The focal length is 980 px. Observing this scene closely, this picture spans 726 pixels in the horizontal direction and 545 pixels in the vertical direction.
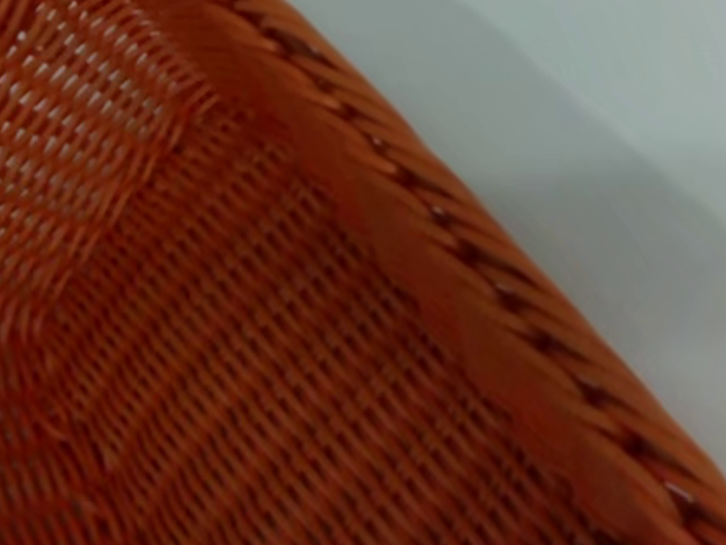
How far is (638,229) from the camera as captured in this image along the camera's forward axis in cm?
27.8

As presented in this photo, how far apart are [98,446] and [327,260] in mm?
110

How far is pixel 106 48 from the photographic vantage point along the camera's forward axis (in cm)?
33.1

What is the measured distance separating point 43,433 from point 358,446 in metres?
0.126

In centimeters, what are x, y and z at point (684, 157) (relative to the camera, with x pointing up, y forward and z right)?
(3.2, 27.6, 8.9)

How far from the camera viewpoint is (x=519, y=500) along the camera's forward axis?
270 millimetres

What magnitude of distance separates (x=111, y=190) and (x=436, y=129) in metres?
0.125

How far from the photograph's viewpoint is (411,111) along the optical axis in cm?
32.5

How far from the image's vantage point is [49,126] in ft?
1.117

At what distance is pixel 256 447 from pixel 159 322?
0.063 meters

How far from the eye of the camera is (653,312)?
27.0cm

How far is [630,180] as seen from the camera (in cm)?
28.2

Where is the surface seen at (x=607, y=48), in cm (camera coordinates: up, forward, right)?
(6.7, 29.5, 7.3)

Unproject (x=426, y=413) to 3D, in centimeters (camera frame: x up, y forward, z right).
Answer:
(-4.2, 29.2, 1.9)

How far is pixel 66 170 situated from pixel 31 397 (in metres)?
0.083

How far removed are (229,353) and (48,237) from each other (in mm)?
88

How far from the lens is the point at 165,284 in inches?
13.82

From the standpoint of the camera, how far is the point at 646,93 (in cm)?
28.5
